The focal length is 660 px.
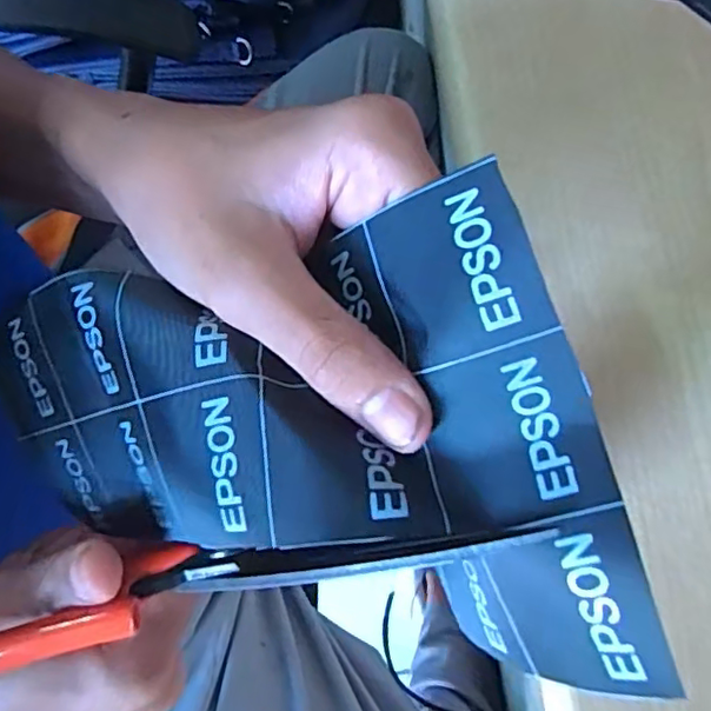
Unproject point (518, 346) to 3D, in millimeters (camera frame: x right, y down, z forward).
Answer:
(37, -2, 147)

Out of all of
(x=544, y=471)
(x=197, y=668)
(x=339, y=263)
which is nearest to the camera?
(x=544, y=471)

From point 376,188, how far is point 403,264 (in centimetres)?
1.9

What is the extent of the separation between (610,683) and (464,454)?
5.7cm

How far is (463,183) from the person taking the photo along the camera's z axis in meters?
0.146

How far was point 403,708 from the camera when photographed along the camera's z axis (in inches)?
20.46

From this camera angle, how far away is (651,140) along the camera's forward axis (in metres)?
0.250

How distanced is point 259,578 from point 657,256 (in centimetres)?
17.8

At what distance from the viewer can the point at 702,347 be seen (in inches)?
9.17

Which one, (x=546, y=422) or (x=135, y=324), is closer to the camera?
(x=546, y=422)

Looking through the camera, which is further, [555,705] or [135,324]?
[555,705]

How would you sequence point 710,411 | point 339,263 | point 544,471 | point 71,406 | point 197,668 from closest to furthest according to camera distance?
1. point 544,471
2. point 339,263
3. point 71,406
4. point 710,411
5. point 197,668

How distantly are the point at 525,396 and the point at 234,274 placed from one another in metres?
0.073

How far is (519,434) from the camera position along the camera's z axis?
0.151 metres

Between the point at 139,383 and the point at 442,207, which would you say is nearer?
the point at 442,207

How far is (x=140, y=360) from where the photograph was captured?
17.7cm

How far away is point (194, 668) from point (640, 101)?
0.414m

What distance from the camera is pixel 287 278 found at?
0.158 m

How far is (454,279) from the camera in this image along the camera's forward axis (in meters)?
0.150

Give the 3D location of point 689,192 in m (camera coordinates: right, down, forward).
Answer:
(0.127, -0.062, 0.245)

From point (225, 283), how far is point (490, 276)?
63mm

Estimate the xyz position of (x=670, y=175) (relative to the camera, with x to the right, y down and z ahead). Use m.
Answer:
(0.121, -0.069, 0.246)

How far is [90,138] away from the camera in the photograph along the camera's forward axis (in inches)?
7.35
